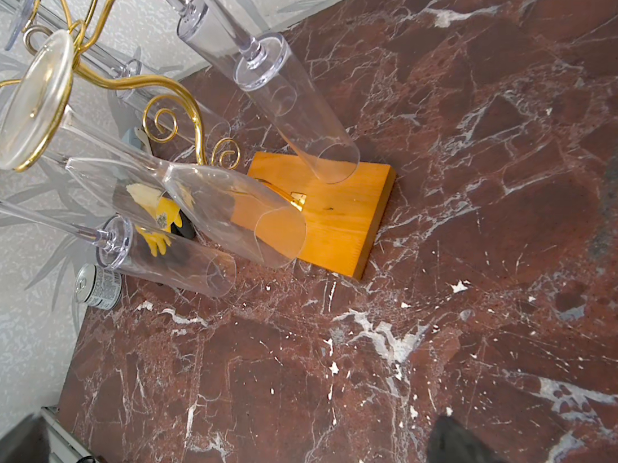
If I'm looking through this camera, how far away is the surface at (615,389)?

30.9 centimetres.

If I'm looking through this camera, how far away is the surface at (368,101)?

49.6 centimetres.

If I'm looking through this camera, how far away is the surface at (266,335)?

47.4 centimetres.

If I'm looking through this camera, how far away is the surface at (496,168)?

39.2 centimetres.

If I'm looking through this camera, how far away is the surface at (56,348)?

74.7 centimetres.

If I'm looking through this camera, how far away is the surface at (522,398)?

33.2 centimetres.

Guess how far the surface at (590,222) is from the lens.

34.4 centimetres.

